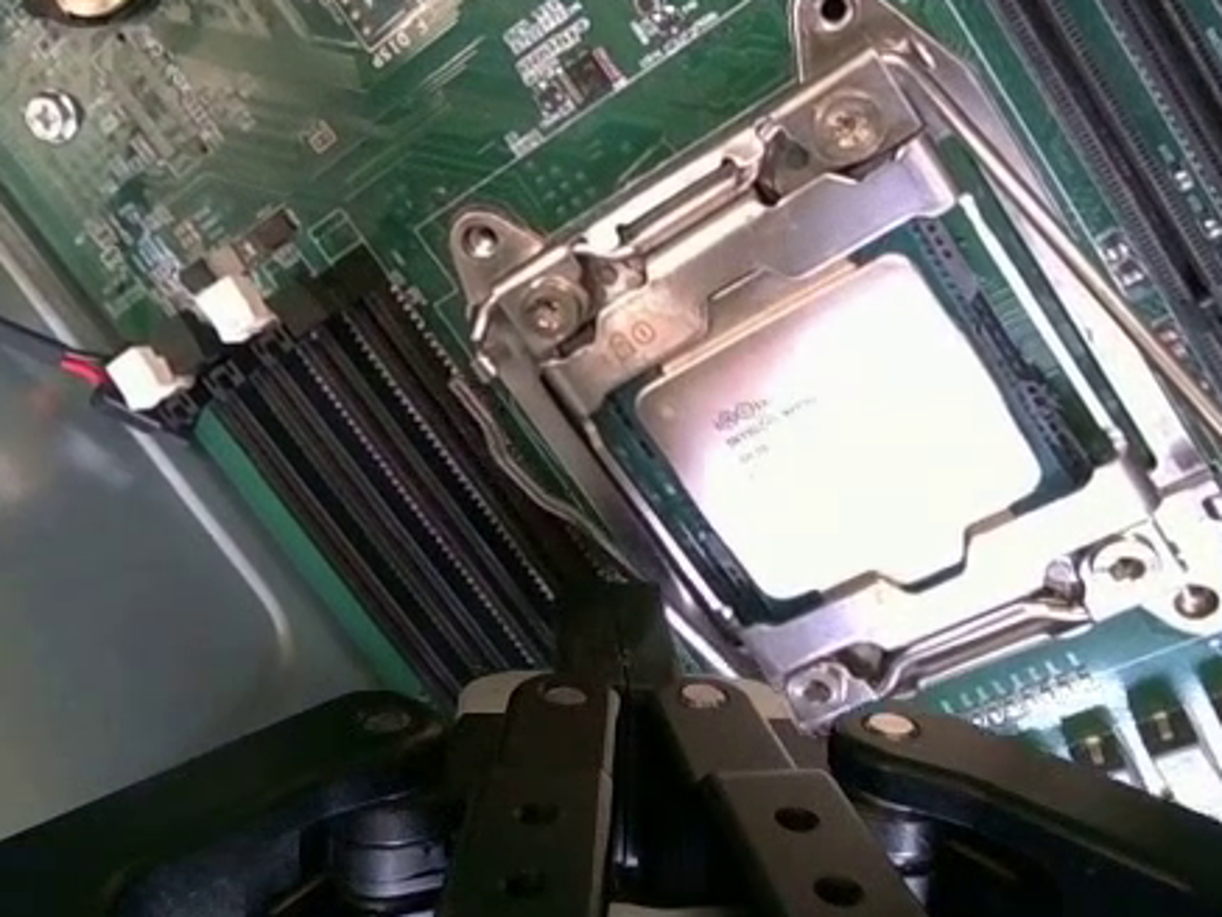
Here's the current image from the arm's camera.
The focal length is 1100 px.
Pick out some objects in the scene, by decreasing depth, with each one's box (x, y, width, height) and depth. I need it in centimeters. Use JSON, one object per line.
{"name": "black RAM slot", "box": [207, 257, 386, 442], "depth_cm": 16.9}
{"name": "silver screw", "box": [22, 92, 62, 53], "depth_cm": 16.8}
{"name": "white plastic connector", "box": [106, 347, 87, 67], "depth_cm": 16.0}
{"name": "silver screw", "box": [461, 224, 40, 36], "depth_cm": 16.0}
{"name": "white plastic connector", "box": [193, 271, 84, 73], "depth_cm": 15.1}
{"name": "silver screw", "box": [817, 92, 67, 73], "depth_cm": 13.5}

